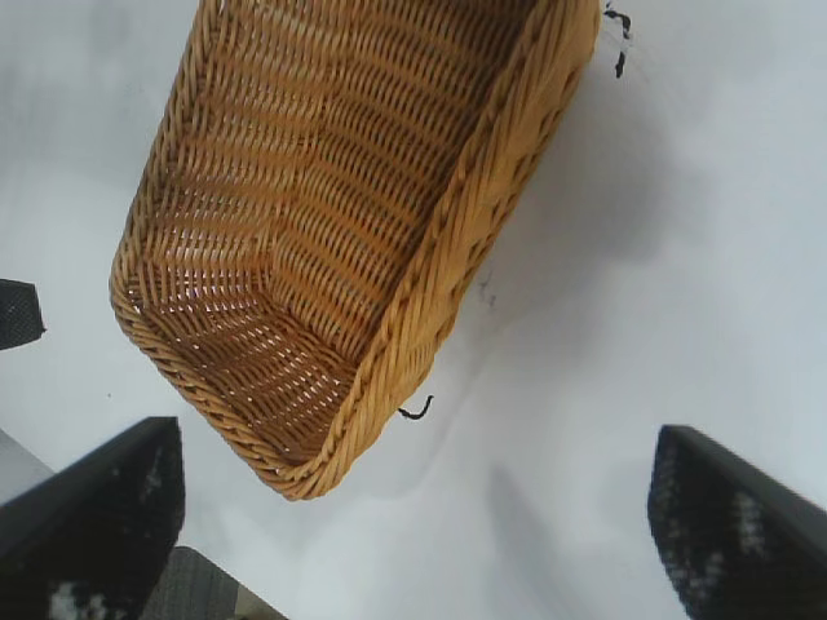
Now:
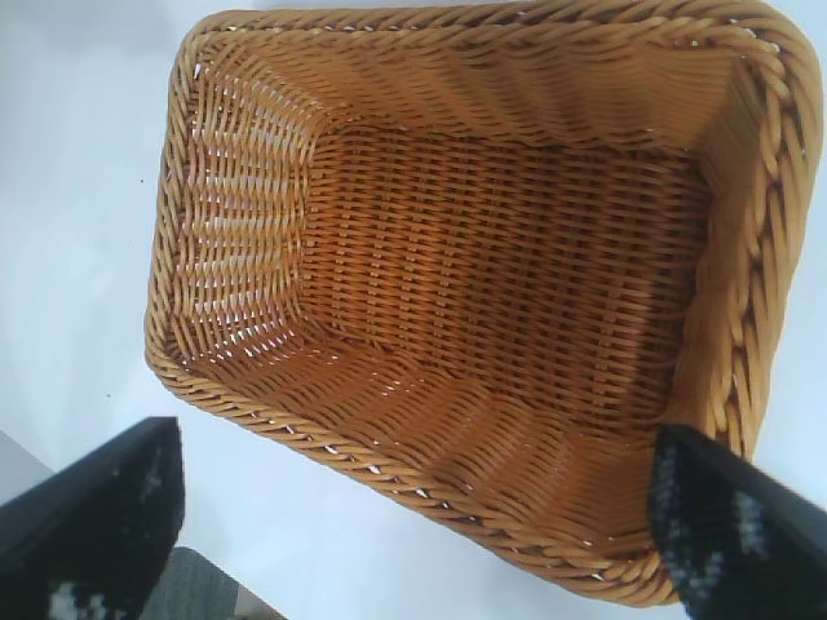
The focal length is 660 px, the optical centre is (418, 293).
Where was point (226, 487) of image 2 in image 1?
[226, 487]
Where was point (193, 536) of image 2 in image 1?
[193, 536]
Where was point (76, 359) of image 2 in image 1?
[77, 360]
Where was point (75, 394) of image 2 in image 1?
[76, 394]
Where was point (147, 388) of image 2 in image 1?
[148, 388]
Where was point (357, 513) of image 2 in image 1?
[356, 512]
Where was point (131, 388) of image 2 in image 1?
[131, 388]
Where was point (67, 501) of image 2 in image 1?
on the gripper
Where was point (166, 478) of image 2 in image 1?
on the gripper
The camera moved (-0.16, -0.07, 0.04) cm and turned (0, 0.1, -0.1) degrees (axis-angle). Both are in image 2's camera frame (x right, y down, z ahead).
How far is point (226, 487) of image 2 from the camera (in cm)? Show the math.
Match in image 1: (226, 487)
Lens distortion: small
Corrected for the turn = (226, 487) rotated by (0, -0.1, 0.1) degrees = (224, 487)
Shift in x = 224 - 226 = -2 px, too small to triangulate
Estimated depth ≈ 45.2 cm
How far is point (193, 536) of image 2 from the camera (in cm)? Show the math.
Match in image 1: (193, 536)
Lens distortion: small
Corrected for the turn = (193, 536) rotated by (0, -0.1, 0.1) degrees = (191, 536)
Shift in x = 191 - 193 = -2 px, too small to triangulate
Estimated depth ≈ 47.3 cm
